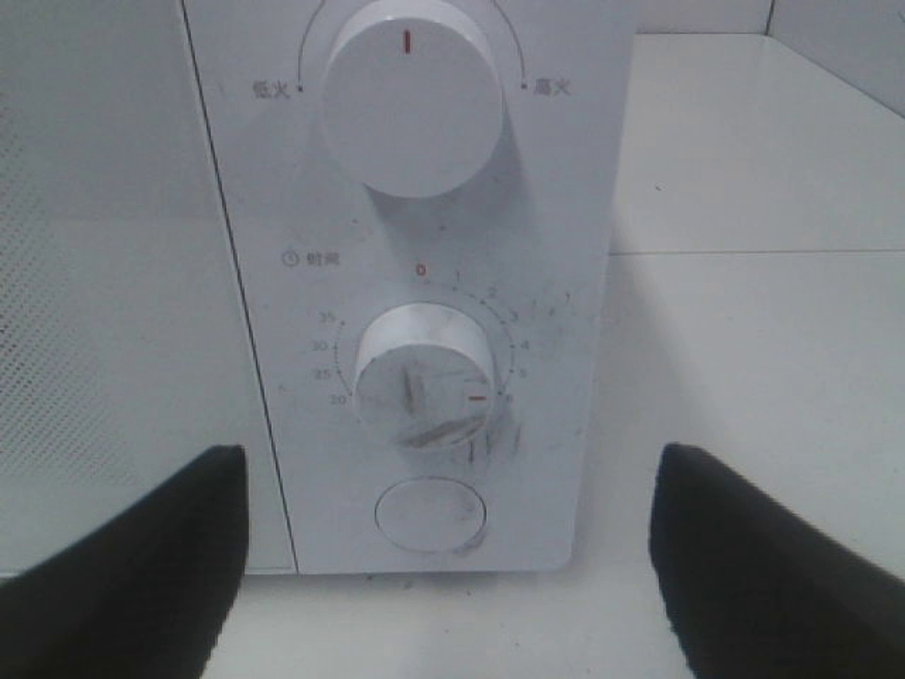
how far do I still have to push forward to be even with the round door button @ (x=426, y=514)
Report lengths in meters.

about 0.088 m

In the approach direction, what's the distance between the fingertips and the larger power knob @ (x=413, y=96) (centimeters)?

about 4.3 cm

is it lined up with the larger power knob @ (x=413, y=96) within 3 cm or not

nope

